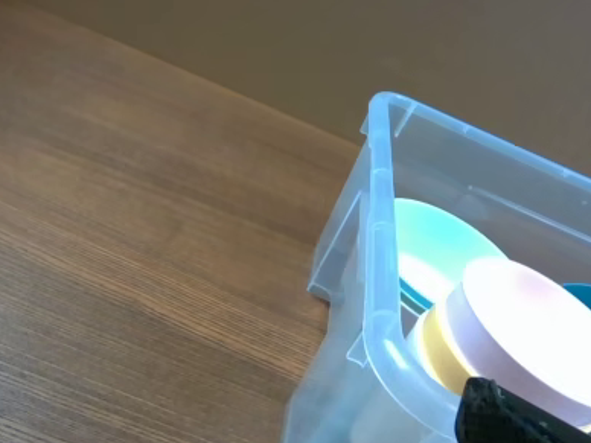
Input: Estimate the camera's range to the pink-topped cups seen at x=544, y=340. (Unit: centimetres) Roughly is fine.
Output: around 21 cm
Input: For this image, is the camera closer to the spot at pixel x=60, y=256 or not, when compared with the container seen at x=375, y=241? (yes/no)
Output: no
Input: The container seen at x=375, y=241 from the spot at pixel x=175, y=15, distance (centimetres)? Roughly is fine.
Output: around 47 cm
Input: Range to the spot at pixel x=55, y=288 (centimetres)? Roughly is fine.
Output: around 28 cm
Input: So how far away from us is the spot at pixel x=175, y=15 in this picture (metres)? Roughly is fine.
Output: around 0.57 m
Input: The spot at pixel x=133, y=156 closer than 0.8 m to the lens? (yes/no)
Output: yes
